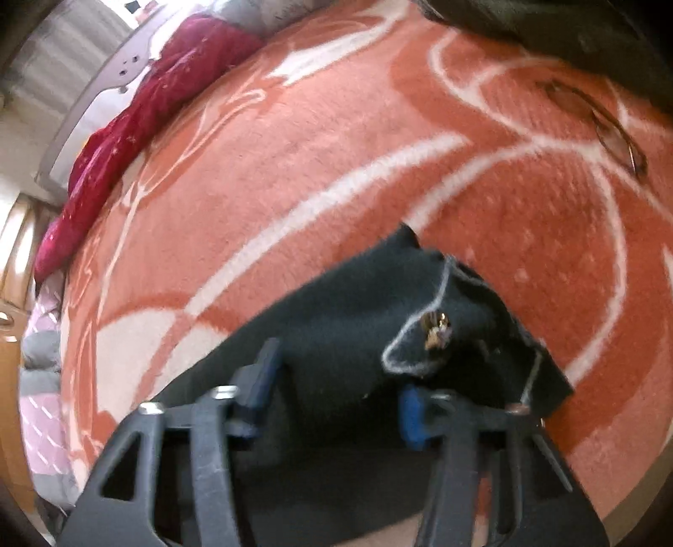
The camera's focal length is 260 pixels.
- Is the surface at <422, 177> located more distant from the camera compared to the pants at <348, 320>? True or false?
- True
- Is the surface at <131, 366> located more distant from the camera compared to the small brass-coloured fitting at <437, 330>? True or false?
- True
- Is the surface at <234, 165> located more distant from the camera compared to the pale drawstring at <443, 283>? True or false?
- True
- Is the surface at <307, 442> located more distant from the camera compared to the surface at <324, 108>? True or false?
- False
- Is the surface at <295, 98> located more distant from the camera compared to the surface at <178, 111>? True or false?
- False
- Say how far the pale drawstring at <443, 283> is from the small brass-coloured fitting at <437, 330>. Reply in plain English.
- A straight line from the pale drawstring at <443, 283> to the small brass-coloured fitting at <437, 330> would be 2.3 cm long.
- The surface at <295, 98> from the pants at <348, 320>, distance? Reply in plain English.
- Straight-line distance, the surface at <295, 98> to the pants at <348, 320>: 31.7 cm.
